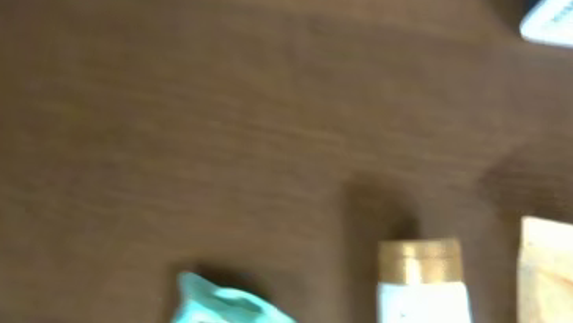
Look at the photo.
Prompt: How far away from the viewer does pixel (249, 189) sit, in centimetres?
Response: 34.0 centimetres.

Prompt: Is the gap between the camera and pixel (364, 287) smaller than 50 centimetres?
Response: Yes.

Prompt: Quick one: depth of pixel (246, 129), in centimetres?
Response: 34.7 centimetres.

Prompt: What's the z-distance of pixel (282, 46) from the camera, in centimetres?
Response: 36.1 centimetres.

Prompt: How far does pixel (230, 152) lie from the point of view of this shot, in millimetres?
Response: 342 millimetres.

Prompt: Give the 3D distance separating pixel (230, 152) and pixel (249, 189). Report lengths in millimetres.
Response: 28 millimetres.

